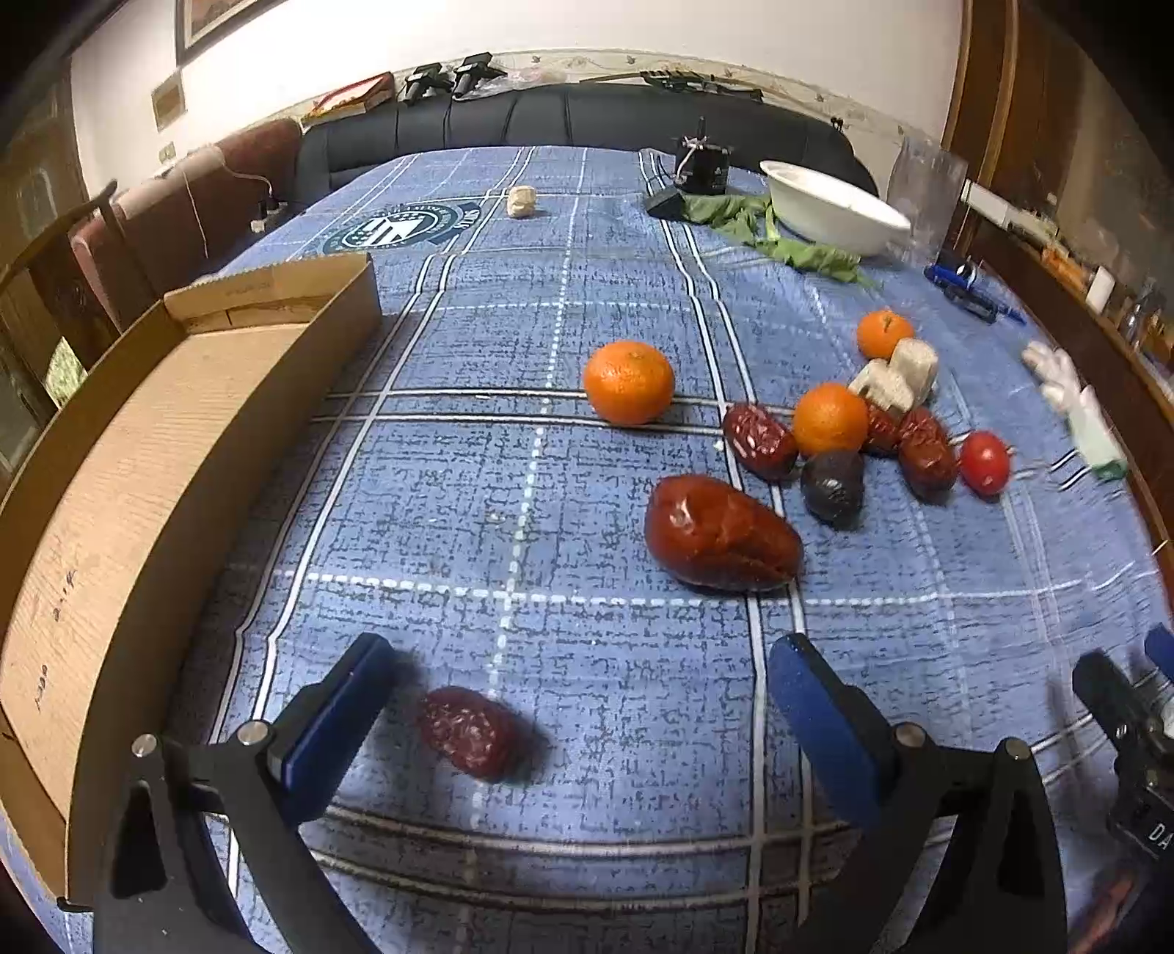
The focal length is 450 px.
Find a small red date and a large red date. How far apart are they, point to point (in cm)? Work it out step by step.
Small red date: pixel (470, 732), depth ≈ 8.9 cm
Large red date: pixel (720, 534), depth ≈ 10.8 cm
Offset in the image plane ≈ 7.3 cm
Depth offset = 10.8 − 8.9 = 1.9 cm
Straight-line distance = √(offset in the image plane² + depth offset²) = √(7.3² + 1.9²) = 7.5 cm
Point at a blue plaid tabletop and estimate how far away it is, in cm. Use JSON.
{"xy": [514, 309], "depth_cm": 20.9}
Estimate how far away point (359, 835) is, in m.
0.08
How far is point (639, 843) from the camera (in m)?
0.08
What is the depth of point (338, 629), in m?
0.11
